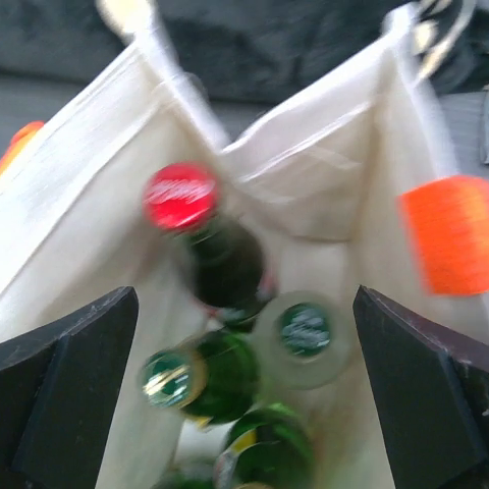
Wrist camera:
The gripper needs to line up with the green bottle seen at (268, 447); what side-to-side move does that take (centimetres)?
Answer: Right: 1.3 cm
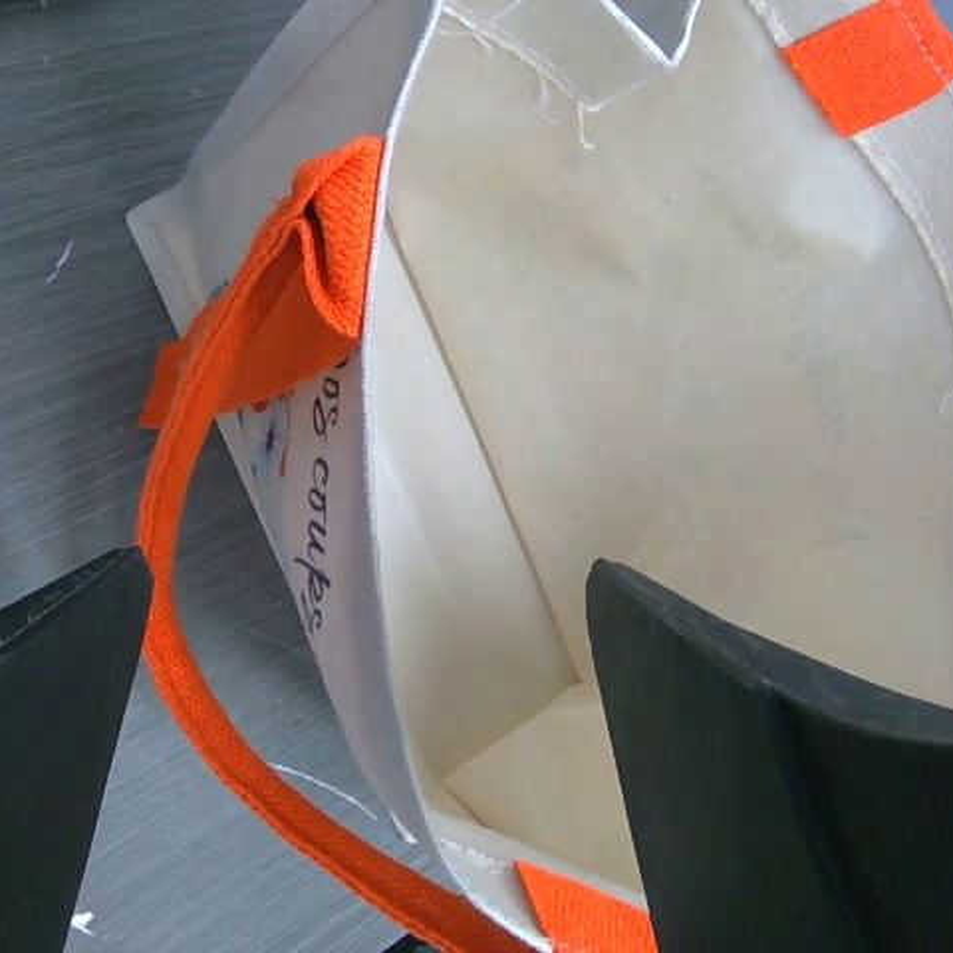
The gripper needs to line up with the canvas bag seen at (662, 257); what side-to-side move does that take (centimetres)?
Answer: Right: 11.7 cm
